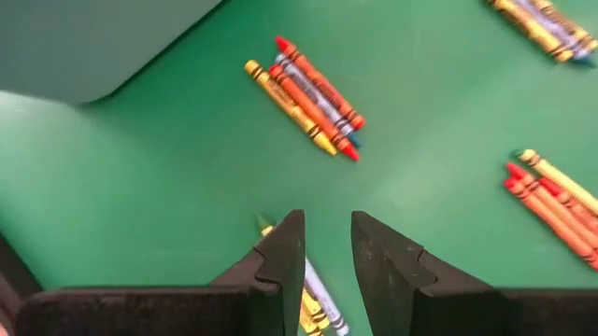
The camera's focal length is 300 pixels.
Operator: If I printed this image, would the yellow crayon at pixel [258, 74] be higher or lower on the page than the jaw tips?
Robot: In the image, the yellow crayon at pixel [258, 74] appears higher than the jaw tips.
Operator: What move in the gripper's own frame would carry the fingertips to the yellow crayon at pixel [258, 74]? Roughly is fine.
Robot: 2 inches to the left, 2 inches up and 5 inches forward in the gripper frame.
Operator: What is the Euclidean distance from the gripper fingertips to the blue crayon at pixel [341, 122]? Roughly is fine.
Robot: 5 inches in a straight line.
